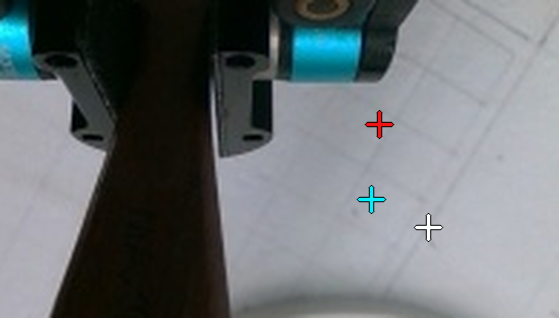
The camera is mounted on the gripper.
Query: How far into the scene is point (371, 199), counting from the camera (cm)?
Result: 22.0
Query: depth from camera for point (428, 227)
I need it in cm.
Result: 22.5
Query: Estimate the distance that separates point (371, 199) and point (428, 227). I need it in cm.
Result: 2.4
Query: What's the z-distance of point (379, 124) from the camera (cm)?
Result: 21.4
